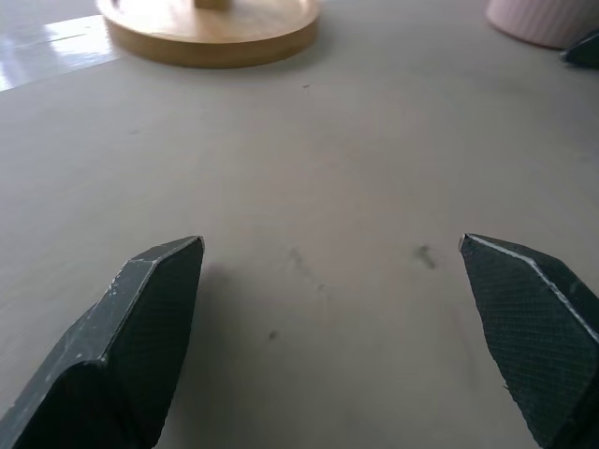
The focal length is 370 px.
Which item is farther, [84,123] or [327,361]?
[84,123]

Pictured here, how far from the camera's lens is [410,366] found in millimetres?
92

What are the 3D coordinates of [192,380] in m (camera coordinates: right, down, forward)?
(-0.026, 0.036, 0.086)

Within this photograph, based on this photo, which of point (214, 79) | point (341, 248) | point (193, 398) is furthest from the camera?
point (214, 79)

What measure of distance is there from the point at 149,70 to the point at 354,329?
0.168 meters

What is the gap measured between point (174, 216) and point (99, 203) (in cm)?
2.6

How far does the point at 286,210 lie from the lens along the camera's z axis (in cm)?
12.7

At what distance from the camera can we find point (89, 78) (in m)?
0.179

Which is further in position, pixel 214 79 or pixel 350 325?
pixel 214 79

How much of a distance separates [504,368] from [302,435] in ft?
0.155

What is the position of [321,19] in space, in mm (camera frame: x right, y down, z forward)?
(13, -145, 255)

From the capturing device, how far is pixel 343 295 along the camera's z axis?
0.348 ft

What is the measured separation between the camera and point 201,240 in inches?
3.75

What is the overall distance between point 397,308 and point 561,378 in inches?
1.73

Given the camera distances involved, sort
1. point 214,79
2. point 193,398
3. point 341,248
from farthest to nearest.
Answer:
point 214,79 > point 341,248 > point 193,398

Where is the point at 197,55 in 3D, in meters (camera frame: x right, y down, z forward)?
(-0.054, -0.088, 0.187)

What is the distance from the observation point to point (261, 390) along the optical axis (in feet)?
0.283

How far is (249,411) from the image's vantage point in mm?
82

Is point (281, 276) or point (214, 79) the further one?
point (214, 79)

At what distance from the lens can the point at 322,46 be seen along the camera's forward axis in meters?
0.224

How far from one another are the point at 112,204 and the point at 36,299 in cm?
3.8

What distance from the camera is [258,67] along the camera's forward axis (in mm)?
199
